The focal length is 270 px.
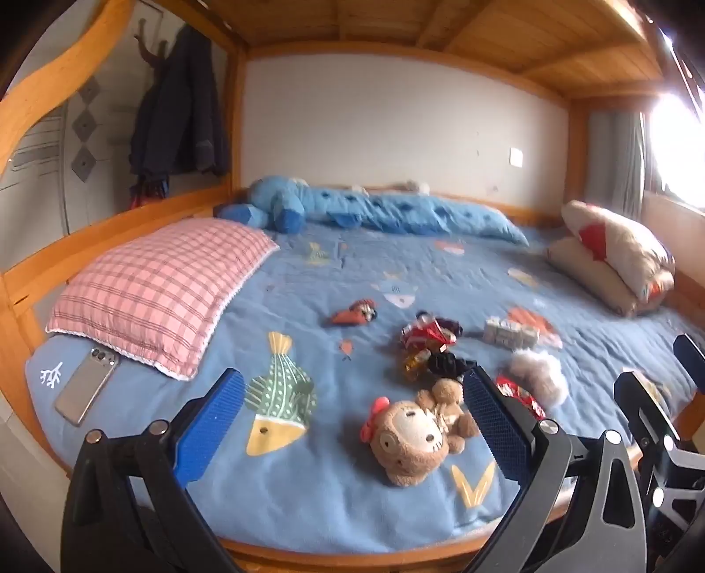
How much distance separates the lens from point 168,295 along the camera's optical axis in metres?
0.376

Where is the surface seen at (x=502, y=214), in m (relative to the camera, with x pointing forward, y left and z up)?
(1.202, -0.766, 0.410)

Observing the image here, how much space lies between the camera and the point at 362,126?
1181 millimetres

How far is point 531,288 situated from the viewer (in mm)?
741

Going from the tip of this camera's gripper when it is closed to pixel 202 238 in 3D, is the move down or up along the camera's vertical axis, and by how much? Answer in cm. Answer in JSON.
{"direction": "up", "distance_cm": 17.9}

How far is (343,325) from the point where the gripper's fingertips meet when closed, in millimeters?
376

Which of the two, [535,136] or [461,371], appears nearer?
[461,371]

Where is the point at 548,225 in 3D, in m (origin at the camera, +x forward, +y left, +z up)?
(1.344, -1.227, 0.435)

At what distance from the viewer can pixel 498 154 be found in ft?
4.025

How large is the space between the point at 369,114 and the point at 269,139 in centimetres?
52.4

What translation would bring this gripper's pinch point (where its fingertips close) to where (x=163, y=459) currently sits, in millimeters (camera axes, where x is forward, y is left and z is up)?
(-81, 52, -10)

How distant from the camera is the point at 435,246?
1055 mm

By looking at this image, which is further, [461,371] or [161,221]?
[161,221]

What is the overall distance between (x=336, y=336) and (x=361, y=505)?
11.63 inches

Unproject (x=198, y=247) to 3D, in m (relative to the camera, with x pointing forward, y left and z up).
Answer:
(0.567, 0.372, 0.113)

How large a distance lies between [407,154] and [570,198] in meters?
1.112

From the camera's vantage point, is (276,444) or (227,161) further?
(227,161)

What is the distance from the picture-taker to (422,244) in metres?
1.064

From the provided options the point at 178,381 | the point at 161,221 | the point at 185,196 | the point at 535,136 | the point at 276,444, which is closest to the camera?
the point at 276,444

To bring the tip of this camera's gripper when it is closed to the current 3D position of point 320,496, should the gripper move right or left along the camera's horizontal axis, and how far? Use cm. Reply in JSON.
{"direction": "left", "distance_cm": 3.3}

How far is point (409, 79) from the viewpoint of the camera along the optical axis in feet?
3.478

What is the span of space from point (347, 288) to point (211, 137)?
86.9 centimetres

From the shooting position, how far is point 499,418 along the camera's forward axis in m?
0.076

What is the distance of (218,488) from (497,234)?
1403 millimetres

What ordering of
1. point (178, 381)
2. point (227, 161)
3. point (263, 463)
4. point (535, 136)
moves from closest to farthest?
point (263, 463)
point (178, 381)
point (227, 161)
point (535, 136)

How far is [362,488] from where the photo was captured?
0.227m

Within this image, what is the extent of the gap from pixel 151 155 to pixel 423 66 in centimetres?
136.6
